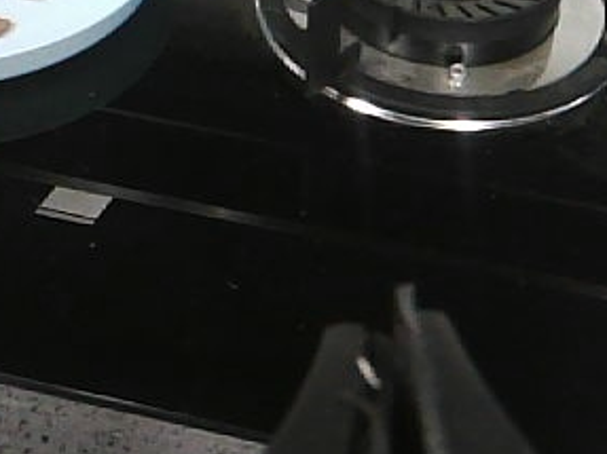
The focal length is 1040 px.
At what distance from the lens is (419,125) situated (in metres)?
0.432

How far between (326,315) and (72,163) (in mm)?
121

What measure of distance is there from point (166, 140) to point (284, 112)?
0.166ft

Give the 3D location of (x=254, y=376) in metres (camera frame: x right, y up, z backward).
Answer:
(-0.016, -0.049, -0.352)

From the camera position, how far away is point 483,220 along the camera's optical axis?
1.311ft

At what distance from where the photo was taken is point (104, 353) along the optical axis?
0.357 m

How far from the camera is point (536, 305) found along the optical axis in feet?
1.224

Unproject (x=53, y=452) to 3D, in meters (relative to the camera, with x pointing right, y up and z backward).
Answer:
(-0.076, -0.069, -0.338)

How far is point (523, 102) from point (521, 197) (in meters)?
0.049

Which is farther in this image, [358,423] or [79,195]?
[79,195]

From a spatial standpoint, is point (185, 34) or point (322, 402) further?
point (185, 34)

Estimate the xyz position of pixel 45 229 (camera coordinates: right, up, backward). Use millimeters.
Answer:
(-94, 0, -391)

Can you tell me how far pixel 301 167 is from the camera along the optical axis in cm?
41.5

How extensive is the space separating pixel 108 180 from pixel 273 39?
4.08 inches

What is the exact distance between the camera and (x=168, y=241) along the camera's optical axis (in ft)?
1.276

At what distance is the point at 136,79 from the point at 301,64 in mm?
71

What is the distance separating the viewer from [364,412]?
9.3cm

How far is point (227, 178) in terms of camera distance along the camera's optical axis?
41.1 centimetres

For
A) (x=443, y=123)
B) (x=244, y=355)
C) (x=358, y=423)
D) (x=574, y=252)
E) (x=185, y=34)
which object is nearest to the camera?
(x=358, y=423)

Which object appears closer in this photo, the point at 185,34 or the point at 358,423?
the point at 358,423

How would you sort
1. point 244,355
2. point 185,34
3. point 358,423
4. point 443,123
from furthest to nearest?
1. point 185,34
2. point 443,123
3. point 244,355
4. point 358,423

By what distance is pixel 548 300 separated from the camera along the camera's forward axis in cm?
37.4

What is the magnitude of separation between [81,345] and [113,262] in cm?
3.5
